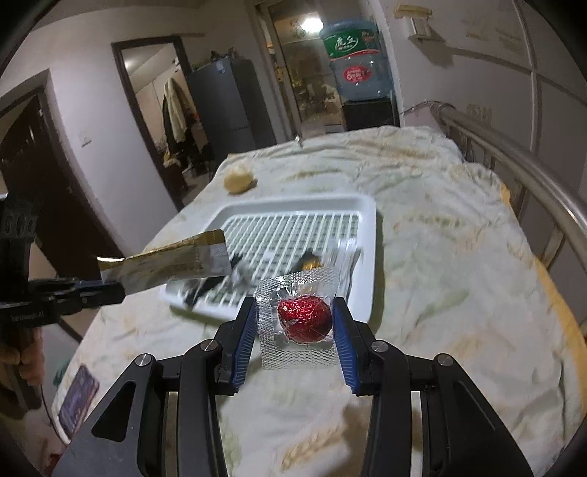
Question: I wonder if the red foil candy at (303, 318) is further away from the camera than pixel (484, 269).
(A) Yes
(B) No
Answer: B

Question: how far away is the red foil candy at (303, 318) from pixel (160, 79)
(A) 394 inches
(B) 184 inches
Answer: B

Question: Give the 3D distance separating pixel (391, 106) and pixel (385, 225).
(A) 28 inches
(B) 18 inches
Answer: A

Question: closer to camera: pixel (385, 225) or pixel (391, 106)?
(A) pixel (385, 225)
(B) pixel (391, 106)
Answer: A

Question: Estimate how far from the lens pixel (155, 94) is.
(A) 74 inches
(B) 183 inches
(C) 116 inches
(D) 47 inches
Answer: C

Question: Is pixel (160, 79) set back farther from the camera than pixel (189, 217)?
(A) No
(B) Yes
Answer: B

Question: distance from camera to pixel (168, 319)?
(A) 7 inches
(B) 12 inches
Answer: B

